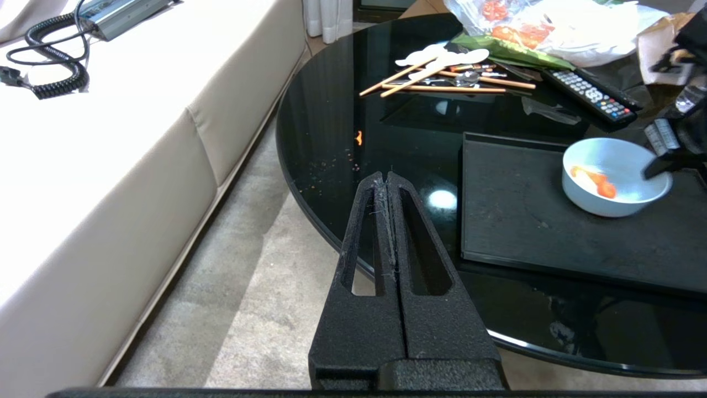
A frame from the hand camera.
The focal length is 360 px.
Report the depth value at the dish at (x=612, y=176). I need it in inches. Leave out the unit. 20.5
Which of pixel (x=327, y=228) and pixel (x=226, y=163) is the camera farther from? pixel (x=226, y=163)
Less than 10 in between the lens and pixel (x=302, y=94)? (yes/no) No
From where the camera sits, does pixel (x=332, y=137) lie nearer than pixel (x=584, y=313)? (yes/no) No
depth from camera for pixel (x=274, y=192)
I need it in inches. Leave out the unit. 45.5
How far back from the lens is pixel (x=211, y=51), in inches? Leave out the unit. 36.2
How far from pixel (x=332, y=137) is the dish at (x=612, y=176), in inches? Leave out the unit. 17.2
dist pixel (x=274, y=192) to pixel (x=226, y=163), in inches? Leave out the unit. 7.8
